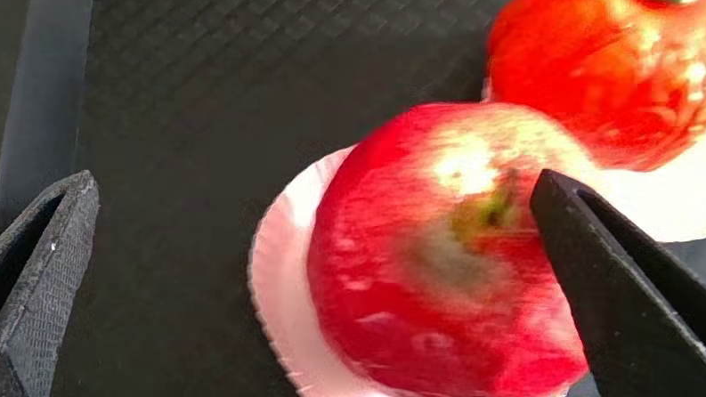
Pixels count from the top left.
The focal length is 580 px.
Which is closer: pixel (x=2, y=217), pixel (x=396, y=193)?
pixel (x=396, y=193)
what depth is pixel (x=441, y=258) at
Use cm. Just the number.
11.2
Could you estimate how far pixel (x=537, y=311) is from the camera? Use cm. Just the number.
11.2
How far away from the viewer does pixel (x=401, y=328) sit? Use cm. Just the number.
11.2
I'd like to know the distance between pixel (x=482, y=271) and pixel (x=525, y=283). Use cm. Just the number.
0.8
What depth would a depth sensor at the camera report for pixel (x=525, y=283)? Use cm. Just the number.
11.3
